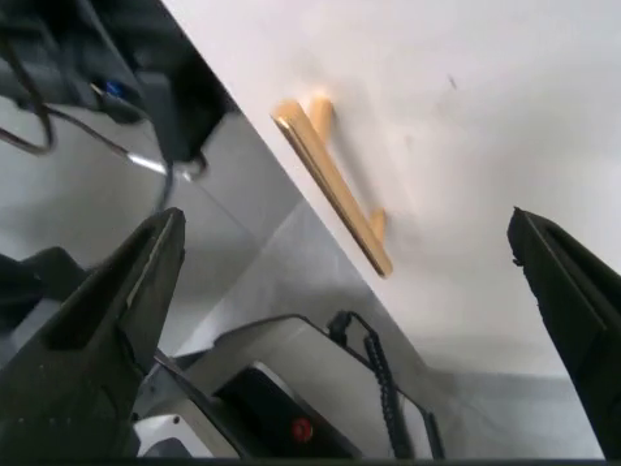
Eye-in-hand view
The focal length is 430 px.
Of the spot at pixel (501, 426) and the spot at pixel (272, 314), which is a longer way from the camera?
spot at pixel (272, 314)
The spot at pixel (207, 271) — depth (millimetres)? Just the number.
952
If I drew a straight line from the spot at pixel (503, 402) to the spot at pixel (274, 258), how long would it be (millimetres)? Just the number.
552
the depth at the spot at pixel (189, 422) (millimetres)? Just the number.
476
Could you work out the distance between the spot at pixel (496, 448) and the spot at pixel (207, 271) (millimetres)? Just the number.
647
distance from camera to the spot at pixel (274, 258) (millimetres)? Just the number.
1001
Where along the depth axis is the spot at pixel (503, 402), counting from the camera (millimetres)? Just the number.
685
